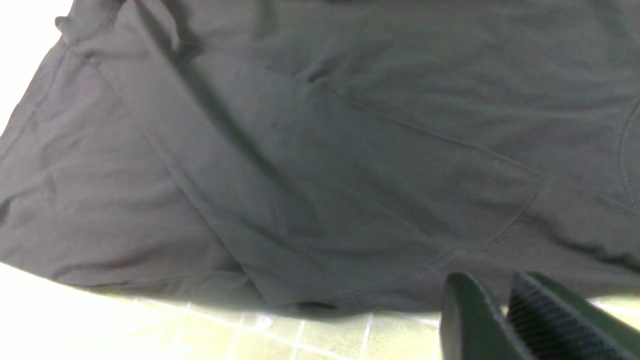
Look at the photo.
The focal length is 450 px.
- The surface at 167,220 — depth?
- 15.5 inches
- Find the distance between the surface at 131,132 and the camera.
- 17.3 inches
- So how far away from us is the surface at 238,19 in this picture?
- 18.1 inches
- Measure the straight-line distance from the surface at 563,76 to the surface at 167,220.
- 13.8 inches
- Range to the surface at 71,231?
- 16.2 inches
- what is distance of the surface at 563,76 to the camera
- 14.4 inches
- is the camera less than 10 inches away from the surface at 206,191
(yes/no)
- no
